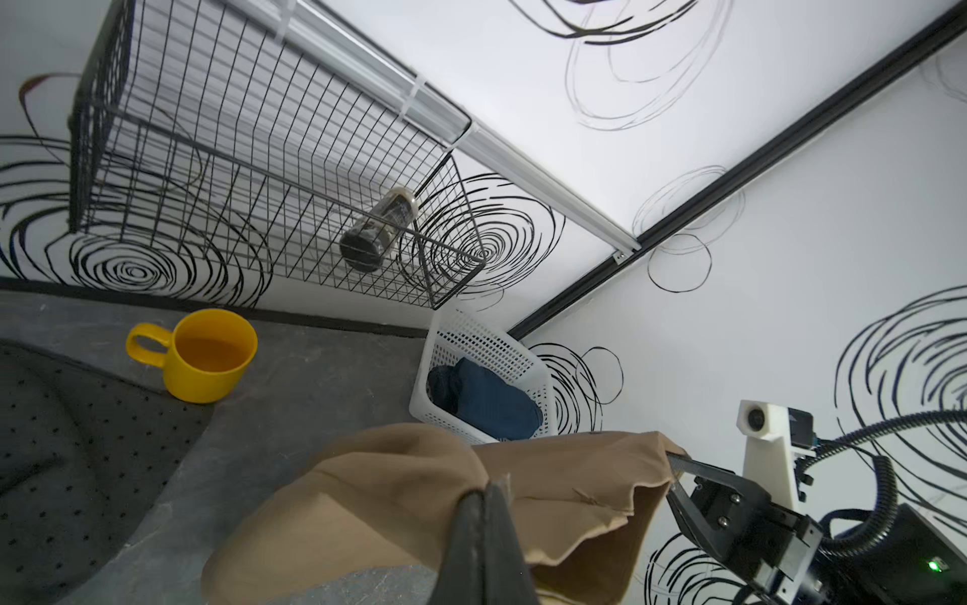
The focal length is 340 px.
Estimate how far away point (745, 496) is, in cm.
26.5
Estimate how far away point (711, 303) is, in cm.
62.8
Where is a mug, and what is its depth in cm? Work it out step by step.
Position in the image: (213, 343)
Opposite edges: (185, 316), (204, 402)
Span in pixels = √((204 − 185)² + (402 − 316)²) = 88 px
True span ≈ 10.4 cm
Distance from the camera = focal length × true span / span in pixels = 340 × 10.4 / 88 = 40.2 cm
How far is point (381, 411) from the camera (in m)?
0.598
